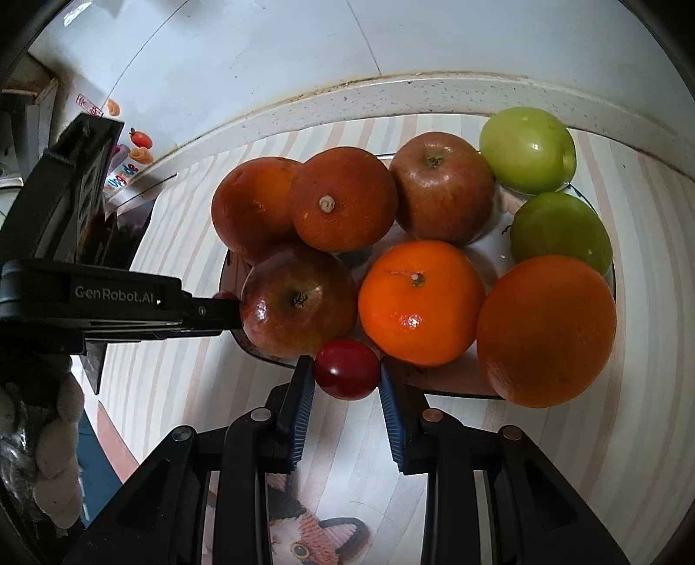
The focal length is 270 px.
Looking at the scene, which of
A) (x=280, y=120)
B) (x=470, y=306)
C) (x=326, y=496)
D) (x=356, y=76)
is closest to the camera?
(x=470, y=306)

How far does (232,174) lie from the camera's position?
5.72 inches

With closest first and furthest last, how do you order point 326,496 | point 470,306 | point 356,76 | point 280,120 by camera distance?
point 470,306 < point 326,496 < point 356,76 < point 280,120

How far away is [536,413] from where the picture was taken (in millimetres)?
111

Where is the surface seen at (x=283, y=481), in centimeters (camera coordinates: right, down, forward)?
(-4.3, 12.9, 15.1)

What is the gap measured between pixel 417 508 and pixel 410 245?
0.483ft

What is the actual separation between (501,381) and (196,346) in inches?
9.54

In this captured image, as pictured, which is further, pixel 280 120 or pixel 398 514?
pixel 280 120

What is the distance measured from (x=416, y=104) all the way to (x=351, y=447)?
0.29 metres

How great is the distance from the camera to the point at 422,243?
0.384 ft

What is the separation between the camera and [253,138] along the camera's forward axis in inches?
11.88

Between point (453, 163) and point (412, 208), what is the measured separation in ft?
0.10

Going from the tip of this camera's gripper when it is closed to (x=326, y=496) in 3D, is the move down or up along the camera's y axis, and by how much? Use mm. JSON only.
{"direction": "down", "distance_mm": 93}

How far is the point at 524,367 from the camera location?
7.2cm

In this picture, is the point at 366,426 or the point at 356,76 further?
the point at 356,76

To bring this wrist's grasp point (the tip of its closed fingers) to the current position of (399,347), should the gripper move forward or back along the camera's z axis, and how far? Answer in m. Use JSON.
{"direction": "back", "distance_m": 0.019}

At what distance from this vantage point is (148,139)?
32.1 cm

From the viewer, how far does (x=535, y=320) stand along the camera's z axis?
0.07m

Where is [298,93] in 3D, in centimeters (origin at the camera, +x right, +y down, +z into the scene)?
(-5.3, -22.6, 23.5)

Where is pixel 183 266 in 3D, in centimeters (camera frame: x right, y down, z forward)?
(-19.3, -3.5, 27.5)

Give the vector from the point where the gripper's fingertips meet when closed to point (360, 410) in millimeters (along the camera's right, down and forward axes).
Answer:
(8, 33, 22)

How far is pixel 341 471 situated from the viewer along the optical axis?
0.463ft

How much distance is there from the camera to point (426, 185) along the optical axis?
11.4 cm

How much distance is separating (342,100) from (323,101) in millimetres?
20

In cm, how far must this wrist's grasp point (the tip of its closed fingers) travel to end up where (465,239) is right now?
9.3

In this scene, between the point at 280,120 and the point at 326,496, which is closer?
the point at 326,496

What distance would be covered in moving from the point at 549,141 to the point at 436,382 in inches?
5.34
